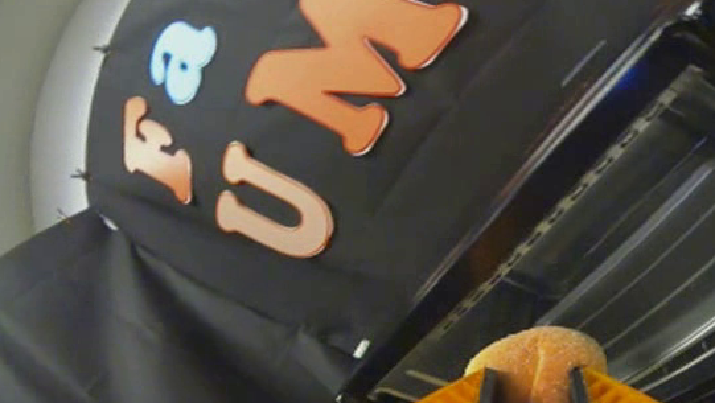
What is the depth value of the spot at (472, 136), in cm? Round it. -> 57 centimeters
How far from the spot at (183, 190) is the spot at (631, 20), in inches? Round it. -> 36 inches
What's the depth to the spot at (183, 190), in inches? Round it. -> 36 inches
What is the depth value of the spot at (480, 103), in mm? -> 539 millimeters
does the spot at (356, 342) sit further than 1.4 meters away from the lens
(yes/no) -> no
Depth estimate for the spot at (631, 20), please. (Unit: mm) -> 396 millimeters
